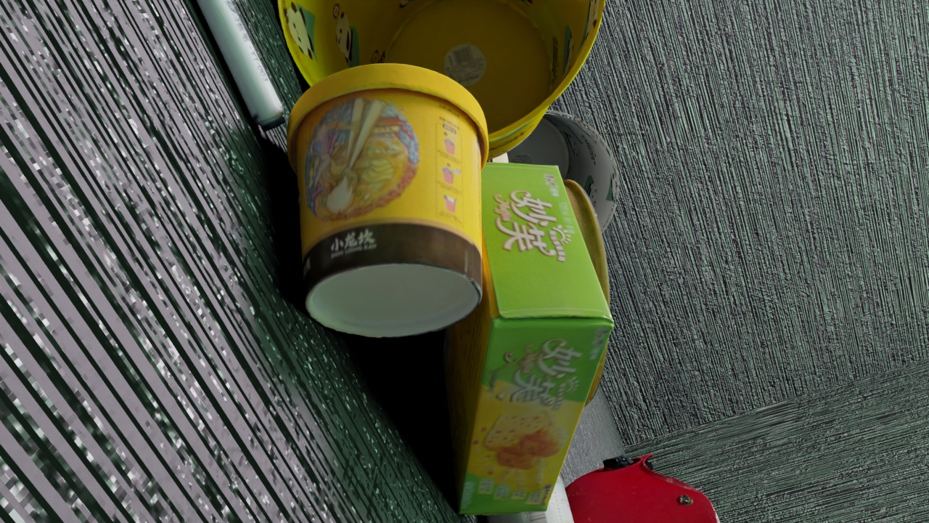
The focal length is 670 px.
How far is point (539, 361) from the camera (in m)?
0.44
